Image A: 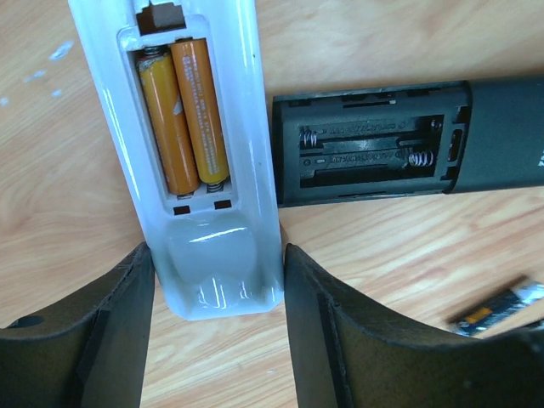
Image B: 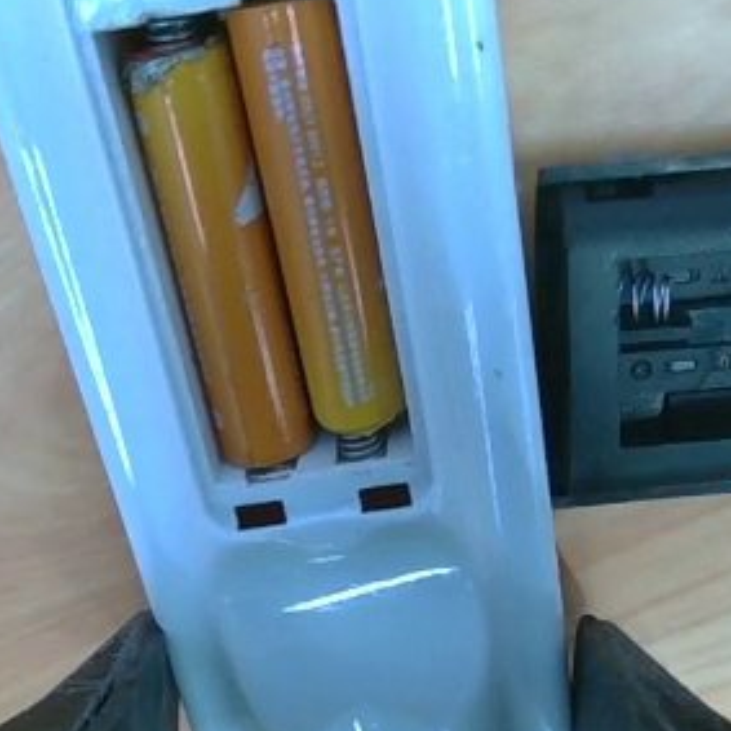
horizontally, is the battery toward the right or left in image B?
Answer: left
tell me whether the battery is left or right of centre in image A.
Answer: left
